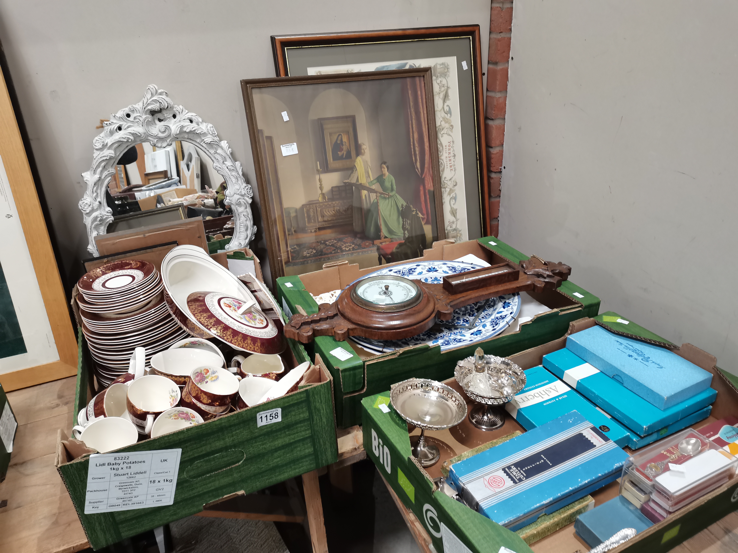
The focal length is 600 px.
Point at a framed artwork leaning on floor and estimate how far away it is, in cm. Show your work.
Pixel: (345, 167)
Edge pixels: (330, 74), (362, 268)
Apparent size = √((362 − 330)² + (268 − 74)²) = 197 px
Physical size ≈ 49.5 cm
Depth = focal length × physical size / apparent size = 600 × 49.5 / 197 = 150.8 cm
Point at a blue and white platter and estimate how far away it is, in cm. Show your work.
Pixel: (462, 319)
Edge pixels: (351, 337), (518, 312)
Apparent size = √((518 − 351)² + (337 − 312)²) = 169 px
Physical size ≈ 35.9 cm
Depth = focal length × physical size / apparent size = 600 × 35.9 / 169 = 127.5 cm
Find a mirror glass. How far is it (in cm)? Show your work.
Pixel: (164, 186)
Edge pixels: (109, 192), (224, 179)
Apparent size = √((224 − 109)² + (192 − 179)²) = 116 px
Physical size ≈ 27.1 cm
Depth = focal length × physical size / apparent size = 600 × 27.1 / 116 = 140.2 cm
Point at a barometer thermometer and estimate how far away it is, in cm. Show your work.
Pixel: (419, 300)
Edge pixels: (284, 331), (570, 267)
Apparent size = √((570 − 284)² + (331 − 267)²) = 293 px
Physical size ≈ 58.6 cm
Depth = focal length × physical size / apparent size = 600 × 58.6 / 293 = 120.0 cm
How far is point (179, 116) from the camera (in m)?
1.39
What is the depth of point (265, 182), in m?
1.44
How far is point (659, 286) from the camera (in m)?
1.32
